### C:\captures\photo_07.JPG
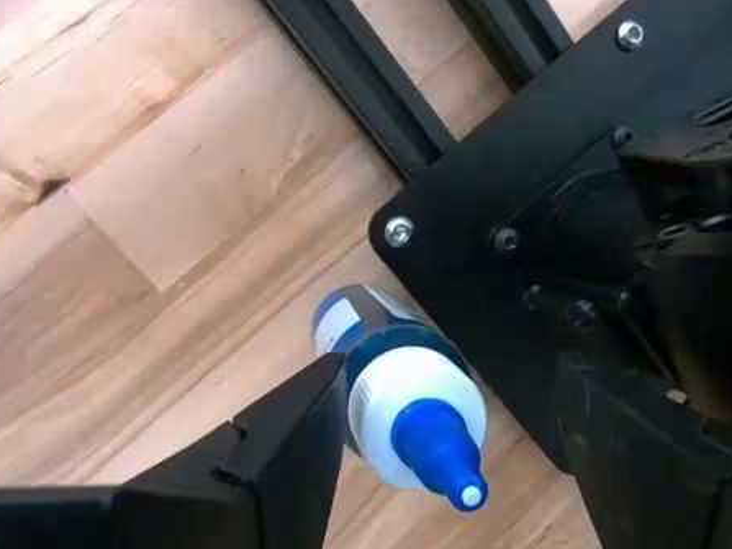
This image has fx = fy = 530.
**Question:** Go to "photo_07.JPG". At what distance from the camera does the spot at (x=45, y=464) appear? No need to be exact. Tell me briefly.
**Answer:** It's roughly 7 inches from the lens.

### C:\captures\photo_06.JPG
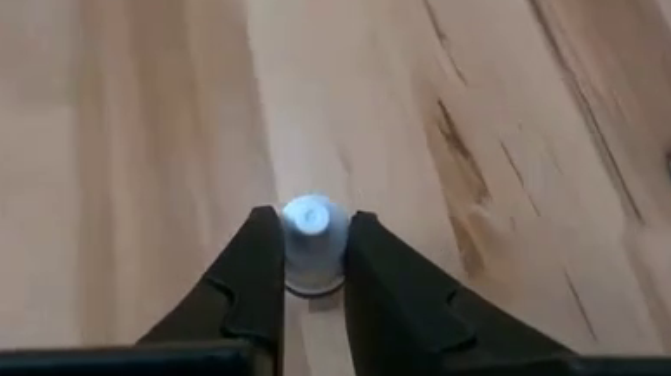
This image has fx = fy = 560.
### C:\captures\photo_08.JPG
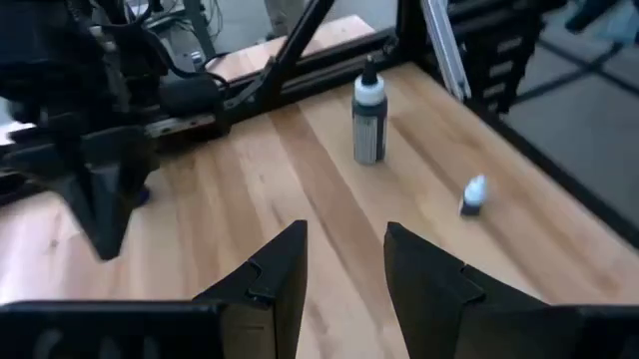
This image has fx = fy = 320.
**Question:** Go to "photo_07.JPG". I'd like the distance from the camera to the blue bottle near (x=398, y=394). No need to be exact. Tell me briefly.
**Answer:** I'd estimate 4 inches.

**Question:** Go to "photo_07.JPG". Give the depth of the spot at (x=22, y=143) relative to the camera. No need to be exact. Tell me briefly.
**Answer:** It's roughly 7 inches from the lens.

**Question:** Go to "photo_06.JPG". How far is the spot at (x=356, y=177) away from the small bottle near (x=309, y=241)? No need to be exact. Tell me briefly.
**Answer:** approx 2 inches

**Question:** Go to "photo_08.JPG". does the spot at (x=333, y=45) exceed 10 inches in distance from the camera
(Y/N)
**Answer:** Y

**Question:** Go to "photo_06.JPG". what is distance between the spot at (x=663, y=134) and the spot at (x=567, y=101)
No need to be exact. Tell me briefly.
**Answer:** Around 1 inch, point to point.

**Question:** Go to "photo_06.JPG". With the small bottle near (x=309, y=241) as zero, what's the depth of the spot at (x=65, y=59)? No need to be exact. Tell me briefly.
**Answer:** I'd say 2 inches.

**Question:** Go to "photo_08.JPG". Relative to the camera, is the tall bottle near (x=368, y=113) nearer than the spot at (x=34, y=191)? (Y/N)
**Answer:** Y

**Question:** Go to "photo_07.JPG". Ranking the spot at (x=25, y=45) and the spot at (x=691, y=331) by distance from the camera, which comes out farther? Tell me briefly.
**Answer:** It would be the spot at (x=25, y=45).

